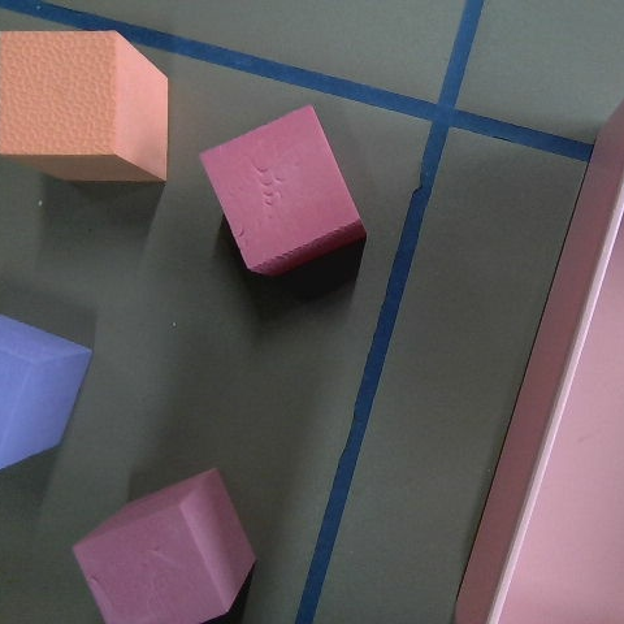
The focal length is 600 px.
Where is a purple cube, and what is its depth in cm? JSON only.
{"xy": [26, 369], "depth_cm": 29.5}
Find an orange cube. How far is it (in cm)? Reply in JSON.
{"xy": [81, 104], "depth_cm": 29.1}
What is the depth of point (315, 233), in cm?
29.1
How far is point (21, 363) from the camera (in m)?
0.294
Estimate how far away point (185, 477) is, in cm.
35.3
